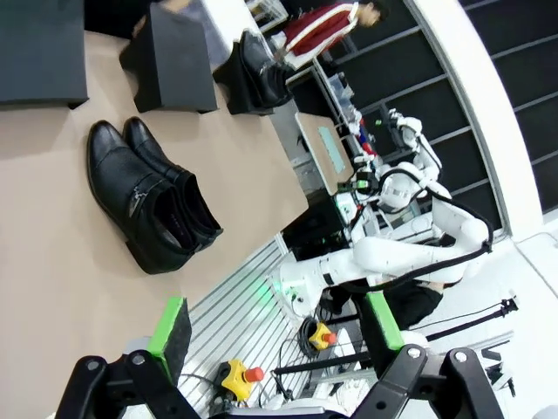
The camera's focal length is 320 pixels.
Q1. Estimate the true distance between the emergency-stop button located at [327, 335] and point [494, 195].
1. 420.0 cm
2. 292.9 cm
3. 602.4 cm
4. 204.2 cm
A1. 1

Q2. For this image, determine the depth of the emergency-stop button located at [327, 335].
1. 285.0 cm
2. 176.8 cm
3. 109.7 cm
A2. 3

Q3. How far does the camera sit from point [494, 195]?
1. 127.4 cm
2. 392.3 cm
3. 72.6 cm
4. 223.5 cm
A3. 2

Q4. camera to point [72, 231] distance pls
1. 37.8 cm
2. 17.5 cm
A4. 1

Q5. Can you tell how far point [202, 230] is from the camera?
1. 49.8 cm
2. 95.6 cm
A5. 1

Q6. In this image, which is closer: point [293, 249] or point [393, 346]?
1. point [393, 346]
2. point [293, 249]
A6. 1

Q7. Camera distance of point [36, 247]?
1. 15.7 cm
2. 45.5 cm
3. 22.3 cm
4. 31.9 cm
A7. 4

